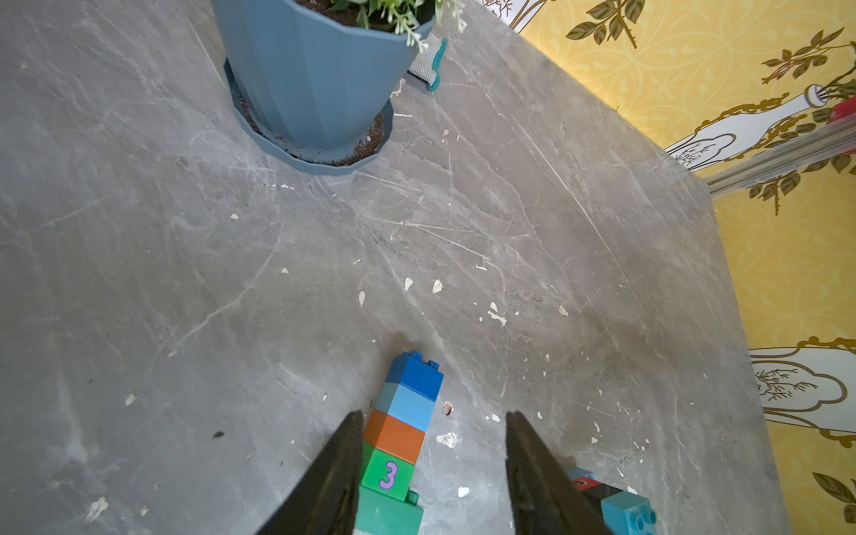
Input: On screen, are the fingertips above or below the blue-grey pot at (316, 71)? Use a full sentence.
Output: In the picture, the fingertips are below the blue-grey pot at (316, 71).
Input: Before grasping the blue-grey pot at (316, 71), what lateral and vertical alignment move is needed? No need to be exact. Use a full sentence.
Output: To face the blue-grey pot at (316, 71) head-on, the hand should translate 63 mm to the left and 100 mm up.
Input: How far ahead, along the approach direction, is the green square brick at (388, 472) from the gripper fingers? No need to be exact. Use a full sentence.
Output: In the gripper's forward direction, the gap from the tips to the green square brick at (388, 472) measures 47 mm.
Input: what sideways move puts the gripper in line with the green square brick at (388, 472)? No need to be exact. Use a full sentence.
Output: The sideways correction needed to align the end effector with the green square brick at (388, 472) is 26 mm to the left.
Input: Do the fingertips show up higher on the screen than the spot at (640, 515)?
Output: Yes.
